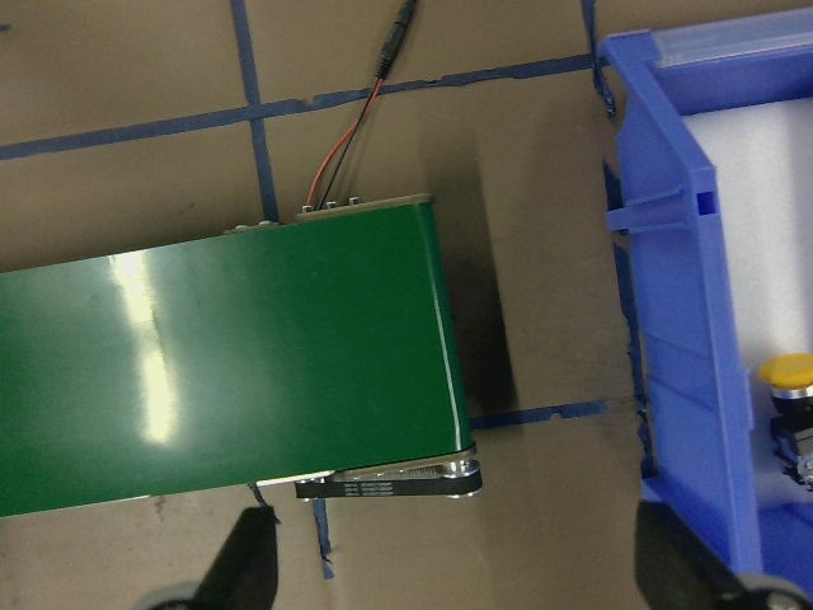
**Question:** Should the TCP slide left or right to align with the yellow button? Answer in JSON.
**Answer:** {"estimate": "right"}

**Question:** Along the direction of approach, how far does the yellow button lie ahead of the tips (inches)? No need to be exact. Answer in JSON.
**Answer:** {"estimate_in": 8}

